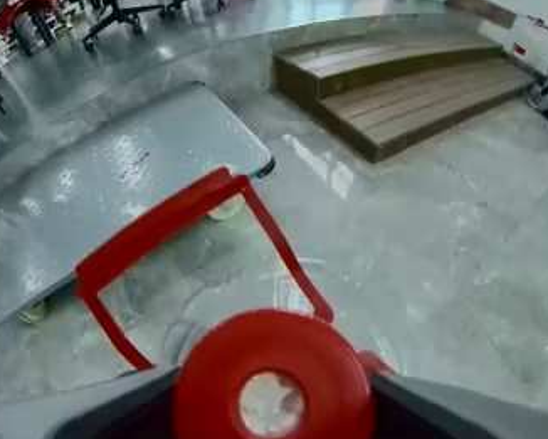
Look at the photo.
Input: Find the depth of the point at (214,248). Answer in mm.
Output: 756 mm.
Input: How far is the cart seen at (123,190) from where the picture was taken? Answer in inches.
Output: 26.3 in.
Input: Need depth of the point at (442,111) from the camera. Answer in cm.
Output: 93.0 cm.
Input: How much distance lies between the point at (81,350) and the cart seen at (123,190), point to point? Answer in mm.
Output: 491 mm.
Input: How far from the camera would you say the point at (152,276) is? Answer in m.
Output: 0.711 m.
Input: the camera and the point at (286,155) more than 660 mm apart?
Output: Yes.
